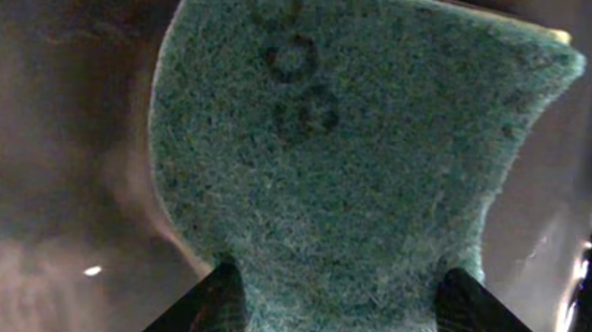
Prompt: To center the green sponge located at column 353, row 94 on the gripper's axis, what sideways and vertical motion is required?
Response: 0.003 m to the right and 0.037 m up.

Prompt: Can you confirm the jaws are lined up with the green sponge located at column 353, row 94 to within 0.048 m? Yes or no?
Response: Yes.

